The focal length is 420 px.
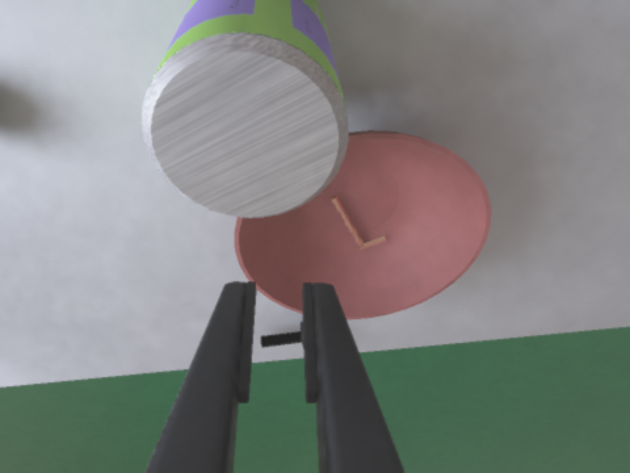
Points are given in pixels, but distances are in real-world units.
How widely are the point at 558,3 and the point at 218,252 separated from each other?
0.887 feet

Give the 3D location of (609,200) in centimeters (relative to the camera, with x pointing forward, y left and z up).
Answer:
(32.9, -21.9, 2.7)

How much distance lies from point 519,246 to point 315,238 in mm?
169

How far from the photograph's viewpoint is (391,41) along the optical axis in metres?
0.236

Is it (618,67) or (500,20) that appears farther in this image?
(618,67)

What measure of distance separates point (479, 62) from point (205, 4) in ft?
0.533

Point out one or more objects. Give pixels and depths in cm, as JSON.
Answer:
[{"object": "bowl", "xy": [378, 201], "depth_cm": 30.9}, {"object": "bolt", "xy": [282, 338], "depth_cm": 40.2}, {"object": "hex key", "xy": [352, 227], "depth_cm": 31.6}, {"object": "can", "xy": [247, 107], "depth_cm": 14.0}]

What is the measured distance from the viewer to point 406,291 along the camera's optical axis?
32.7cm

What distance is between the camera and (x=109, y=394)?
2.400m

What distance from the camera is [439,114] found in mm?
270

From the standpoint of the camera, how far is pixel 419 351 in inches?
88.64

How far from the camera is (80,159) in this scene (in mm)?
273

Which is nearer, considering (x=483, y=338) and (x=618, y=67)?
(x=618, y=67)

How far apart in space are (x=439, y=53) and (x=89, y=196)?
24.7cm

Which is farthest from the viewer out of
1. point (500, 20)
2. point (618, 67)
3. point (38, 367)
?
point (38, 367)

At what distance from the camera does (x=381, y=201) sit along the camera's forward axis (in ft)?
1.016

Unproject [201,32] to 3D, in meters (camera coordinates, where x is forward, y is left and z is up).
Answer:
(0.134, 0.036, 0.065)

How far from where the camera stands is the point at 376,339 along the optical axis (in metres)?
0.442
